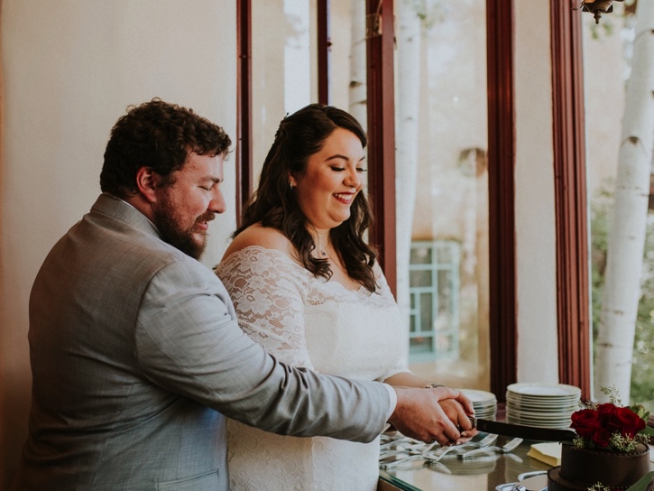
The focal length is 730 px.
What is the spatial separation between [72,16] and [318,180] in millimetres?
1164

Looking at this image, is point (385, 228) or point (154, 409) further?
point (385, 228)

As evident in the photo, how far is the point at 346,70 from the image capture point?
10.4 feet

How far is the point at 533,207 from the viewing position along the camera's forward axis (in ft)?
8.47

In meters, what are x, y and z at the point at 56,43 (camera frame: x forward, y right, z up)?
(2.45, -0.90, 0.67)

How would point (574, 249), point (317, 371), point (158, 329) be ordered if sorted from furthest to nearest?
point (574, 249), point (317, 371), point (158, 329)

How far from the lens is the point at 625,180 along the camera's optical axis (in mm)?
2403

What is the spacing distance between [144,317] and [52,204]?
1275 millimetres

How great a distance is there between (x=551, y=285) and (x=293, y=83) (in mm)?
1386

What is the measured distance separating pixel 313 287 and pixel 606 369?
47.5 inches

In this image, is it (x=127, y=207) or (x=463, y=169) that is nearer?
(x=127, y=207)

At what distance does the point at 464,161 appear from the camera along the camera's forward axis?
3.24 meters

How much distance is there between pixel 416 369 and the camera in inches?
138

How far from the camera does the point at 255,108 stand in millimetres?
3140

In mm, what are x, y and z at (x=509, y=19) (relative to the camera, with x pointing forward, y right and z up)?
(2612, 650, 805)

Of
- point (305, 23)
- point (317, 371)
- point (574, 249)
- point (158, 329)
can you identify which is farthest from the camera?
point (305, 23)

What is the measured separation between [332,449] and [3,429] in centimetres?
124

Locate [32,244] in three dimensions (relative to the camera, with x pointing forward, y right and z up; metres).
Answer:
(2.42, -0.97, 0.00)

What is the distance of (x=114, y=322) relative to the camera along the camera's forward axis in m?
1.36

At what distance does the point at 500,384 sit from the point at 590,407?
1.19 m

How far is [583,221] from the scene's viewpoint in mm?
2519

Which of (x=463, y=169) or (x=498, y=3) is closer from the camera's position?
(x=498, y=3)

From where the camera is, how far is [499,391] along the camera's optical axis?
2656 mm
